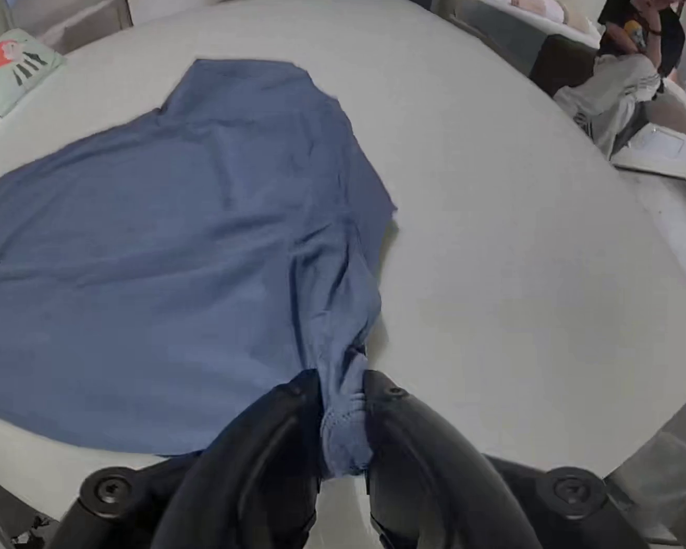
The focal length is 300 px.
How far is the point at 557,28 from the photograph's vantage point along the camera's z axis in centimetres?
106.2

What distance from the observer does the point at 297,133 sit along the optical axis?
236 mm

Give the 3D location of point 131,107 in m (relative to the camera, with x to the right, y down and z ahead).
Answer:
(-0.295, -0.220, 0.295)

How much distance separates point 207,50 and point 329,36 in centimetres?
22.9

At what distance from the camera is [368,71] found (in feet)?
1.098

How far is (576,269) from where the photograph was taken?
191 millimetres

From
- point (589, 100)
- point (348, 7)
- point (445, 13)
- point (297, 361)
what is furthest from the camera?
point (445, 13)

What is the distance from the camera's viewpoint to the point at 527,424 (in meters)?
0.141

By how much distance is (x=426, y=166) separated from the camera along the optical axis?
23.5cm

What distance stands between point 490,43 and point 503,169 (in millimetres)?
2104

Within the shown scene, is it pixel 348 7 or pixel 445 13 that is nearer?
pixel 348 7

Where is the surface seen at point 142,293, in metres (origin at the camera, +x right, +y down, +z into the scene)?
(-0.128, 0.015, 0.163)

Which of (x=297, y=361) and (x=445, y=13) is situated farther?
(x=445, y=13)

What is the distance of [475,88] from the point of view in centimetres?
33.0

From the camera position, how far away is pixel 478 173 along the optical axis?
23.4cm

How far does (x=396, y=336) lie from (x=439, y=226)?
8.8 cm

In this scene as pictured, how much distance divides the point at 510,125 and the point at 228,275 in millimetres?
340

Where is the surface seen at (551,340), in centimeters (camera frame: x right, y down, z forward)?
(13.8, 4.7, 16.4)

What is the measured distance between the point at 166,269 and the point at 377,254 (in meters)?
0.138

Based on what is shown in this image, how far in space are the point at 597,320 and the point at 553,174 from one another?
159 mm

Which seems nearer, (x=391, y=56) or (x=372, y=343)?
(x=372, y=343)

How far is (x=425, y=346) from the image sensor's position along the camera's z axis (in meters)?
0.164

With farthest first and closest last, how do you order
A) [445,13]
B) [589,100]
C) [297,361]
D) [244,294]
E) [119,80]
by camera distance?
[445,13], [589,100], [119,80], [244,294], [297,361]
